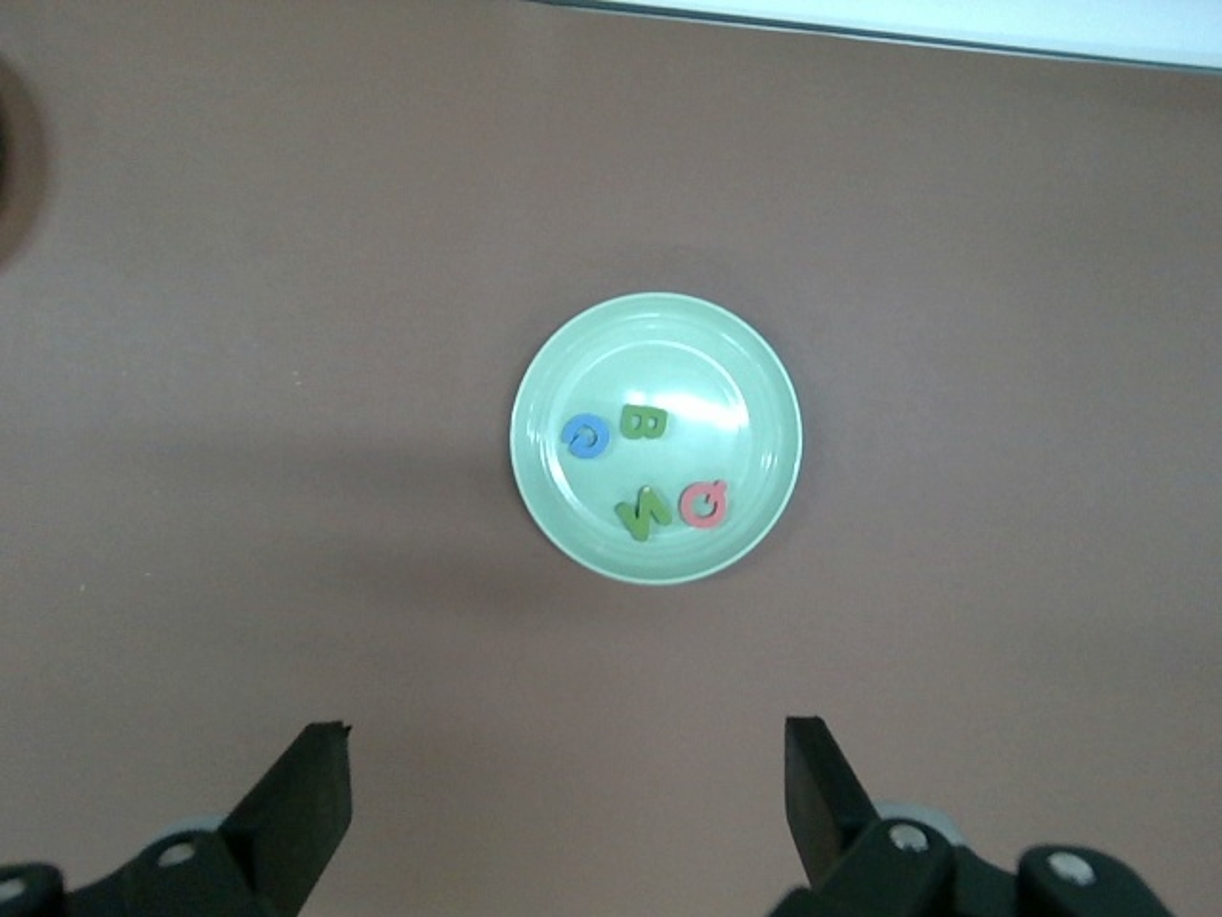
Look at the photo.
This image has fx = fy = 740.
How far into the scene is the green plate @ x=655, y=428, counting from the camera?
51.8 centimeters
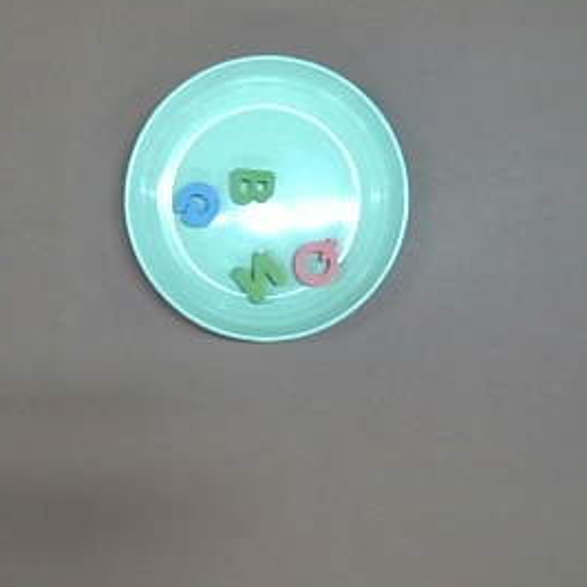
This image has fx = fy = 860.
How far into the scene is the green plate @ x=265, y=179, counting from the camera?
61.3 centimeters
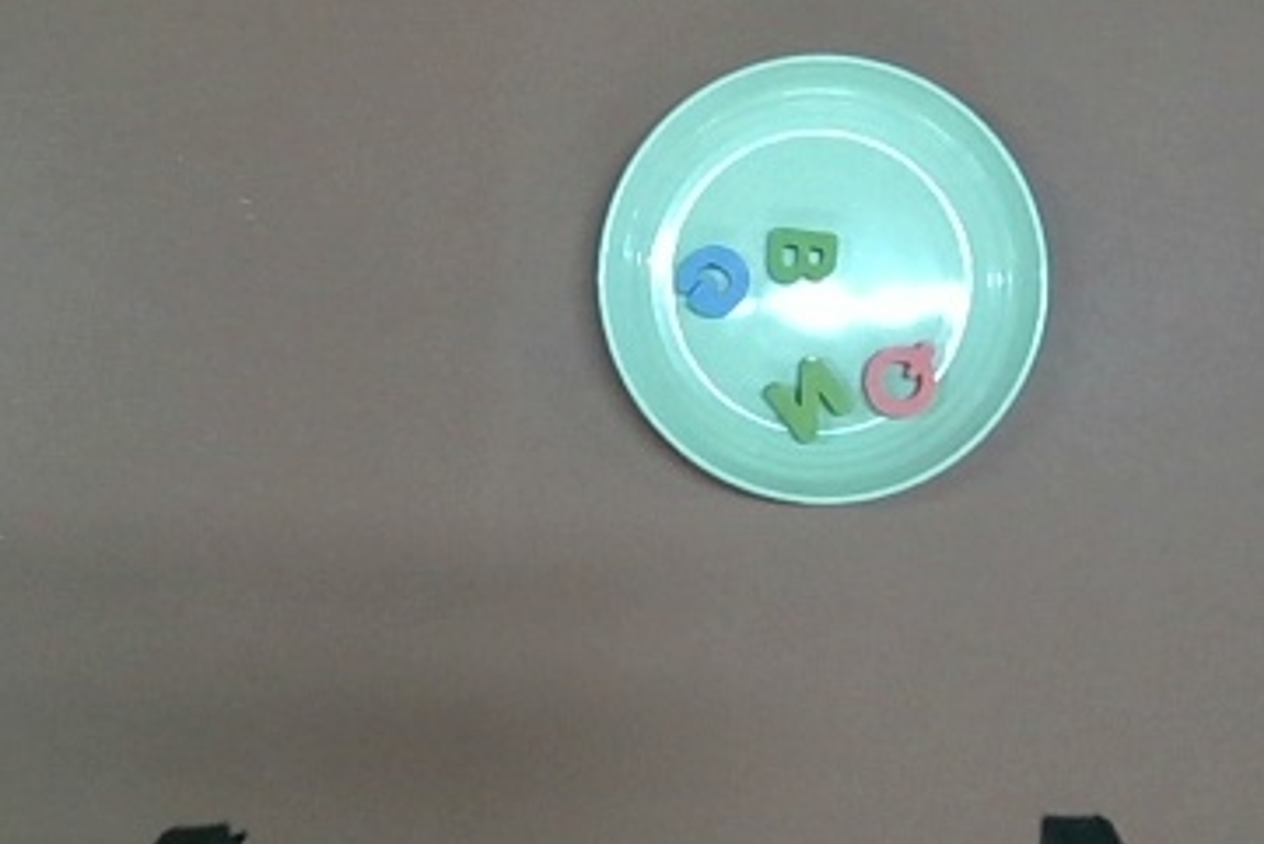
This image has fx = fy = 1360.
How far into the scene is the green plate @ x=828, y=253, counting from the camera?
61.5 centimeters
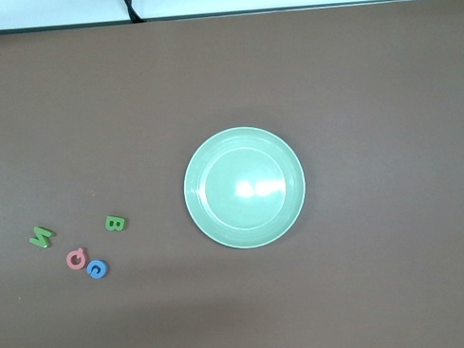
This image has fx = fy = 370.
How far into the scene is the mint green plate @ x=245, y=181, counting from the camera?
61.9 centimeters
